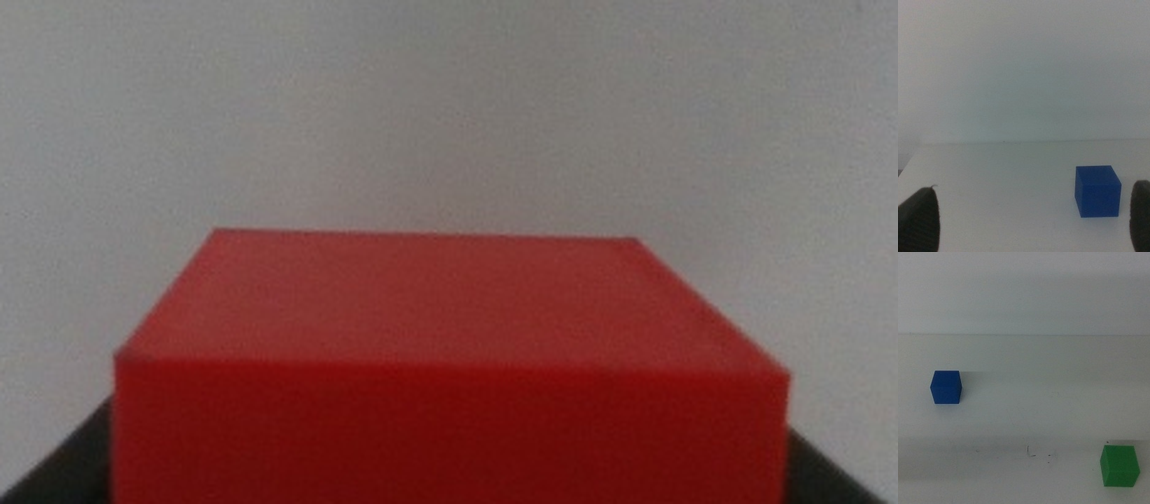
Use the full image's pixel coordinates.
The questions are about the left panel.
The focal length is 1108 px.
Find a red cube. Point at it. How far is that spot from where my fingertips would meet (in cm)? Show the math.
Where the fingertips would meet: pixel (420, 468), depth: about 11.9 cm
Red cube: pixel (449, 421), depth: about 9.0 cm
Ahead = object depth - fingertip depth = 9.0 - 11.9 = -2.9 cm
Right of the fingertips: about 0.1 cm
Down from the fingertips: about -1.1 cm
Total distance = sqrt(ahead^2 + right^2 + down^2) = sqrt((-2.9)^2 + 0.1^2 + (-1.1)^2) = 3.1 cm
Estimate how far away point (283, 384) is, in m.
0.09
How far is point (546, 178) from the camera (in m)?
0.17
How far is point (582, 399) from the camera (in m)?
0.09
